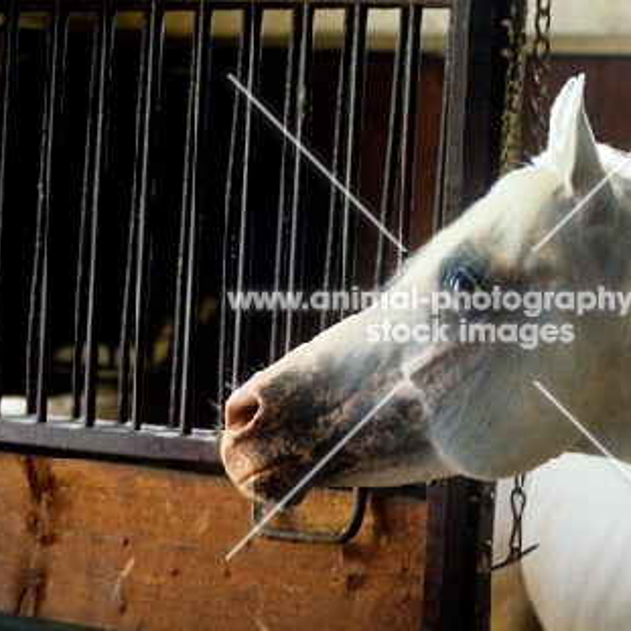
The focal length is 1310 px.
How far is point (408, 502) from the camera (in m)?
1.66
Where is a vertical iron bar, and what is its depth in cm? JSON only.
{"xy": [189, 224], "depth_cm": 174.2}
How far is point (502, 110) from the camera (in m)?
1.62
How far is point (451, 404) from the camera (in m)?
1.43
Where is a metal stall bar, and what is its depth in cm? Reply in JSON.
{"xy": [41, 220], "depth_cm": 182.0}
